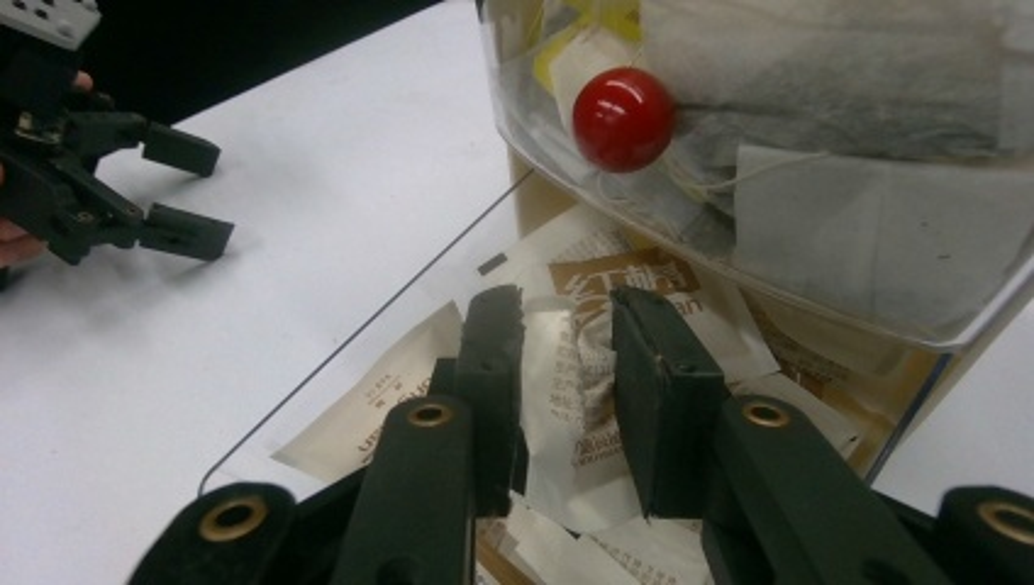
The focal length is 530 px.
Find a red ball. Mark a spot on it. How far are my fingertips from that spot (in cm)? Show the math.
Where the fingertips would meet: pixel (558, 323), depth: about 11.2 cm
Red ball: pixel (623, 120), depth: about 8.6 cm
Forward = object depth - fingertip depth = 8.6 - 11.2 = -2.6 cm
Right of the fingertips: about 0.9 cm
Down from the fingertips: about -3.4 cm
Total distance = sqrt(forward^2 + right^2 + down^2) = sqrt((-2.6)^2 + 0.9^2 + (-3.4)^2) = 4.4 cm
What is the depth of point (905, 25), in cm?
6.4
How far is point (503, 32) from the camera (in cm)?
12.7
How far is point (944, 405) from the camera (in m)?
0.191
